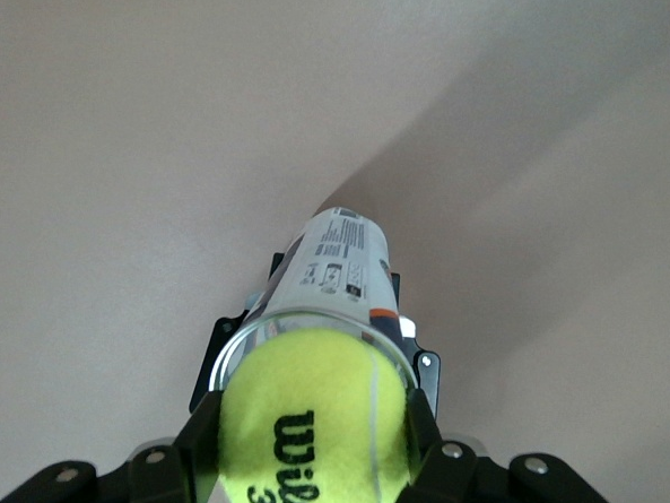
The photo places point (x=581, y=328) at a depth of 367 millimeters.
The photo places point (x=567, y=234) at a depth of 338 millimeters.
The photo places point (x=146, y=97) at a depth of 330 millimeters.
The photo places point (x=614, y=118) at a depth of 303 millimeters.
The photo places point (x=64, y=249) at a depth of 383 millimeters.
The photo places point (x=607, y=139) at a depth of 309 millimeters.
